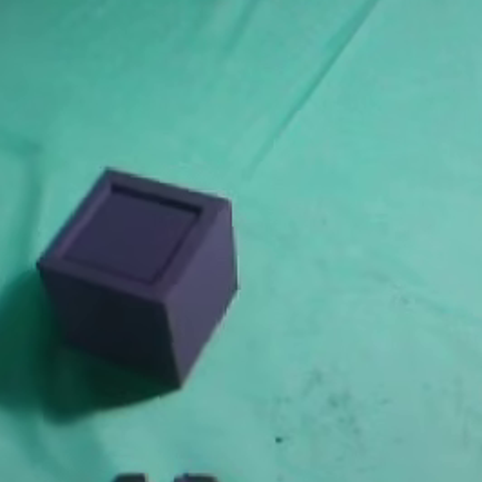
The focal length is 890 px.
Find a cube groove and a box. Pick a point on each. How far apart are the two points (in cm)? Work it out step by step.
Cube groove: at (138, 229), depth ≈ 48.2 cm
Box: at (138, 274), depth ≈ 46.0 cm
Offset across the image ≈ 2.5 cm
Depth offset = 48.2 − 46.0 = 2.2 cm
Distance = √(offset across the image² + depth offset²) = √(2.5² + 2.2²) = 3.3 cm
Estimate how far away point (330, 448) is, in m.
0.47
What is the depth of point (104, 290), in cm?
46.2
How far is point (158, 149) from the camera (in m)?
0.65
